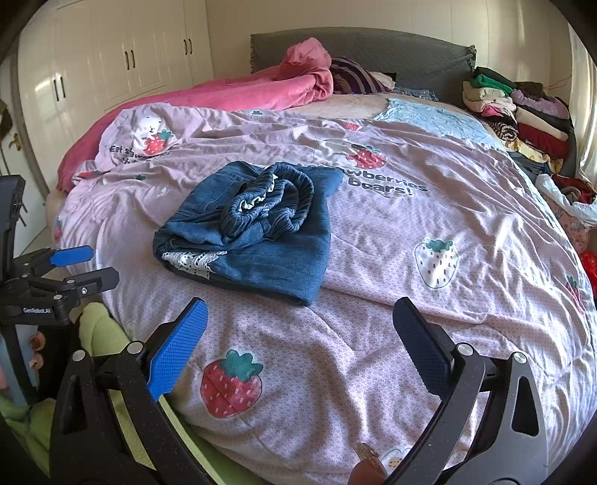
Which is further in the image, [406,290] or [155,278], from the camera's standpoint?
[155,278]

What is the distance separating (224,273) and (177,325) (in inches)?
4.84

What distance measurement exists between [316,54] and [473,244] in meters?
1.26

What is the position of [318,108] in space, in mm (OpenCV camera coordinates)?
(83, -543, 853)

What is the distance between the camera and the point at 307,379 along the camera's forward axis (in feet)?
0.49

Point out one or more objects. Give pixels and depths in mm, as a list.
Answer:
- headboard (391, 52): 1318 mm
- quilt (428, 231): 257 mm
- bed (410, 238): 243 mm

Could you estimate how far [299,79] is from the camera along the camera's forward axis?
0.92 meters

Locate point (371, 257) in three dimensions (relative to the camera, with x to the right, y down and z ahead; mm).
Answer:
(74, 19, 225)

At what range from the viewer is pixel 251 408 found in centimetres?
14.2

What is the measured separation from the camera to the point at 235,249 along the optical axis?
0.730ft

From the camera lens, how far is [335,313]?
0.623ft

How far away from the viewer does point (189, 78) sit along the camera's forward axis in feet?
6.60

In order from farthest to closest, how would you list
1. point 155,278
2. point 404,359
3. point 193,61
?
point 193,61, point 155,278, point 404,359

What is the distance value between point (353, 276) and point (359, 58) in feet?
6.75

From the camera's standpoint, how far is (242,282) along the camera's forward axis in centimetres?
19.7

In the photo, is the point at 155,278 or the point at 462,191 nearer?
the point at 155,278

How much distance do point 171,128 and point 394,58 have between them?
72.03 inches

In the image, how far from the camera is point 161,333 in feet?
0.24
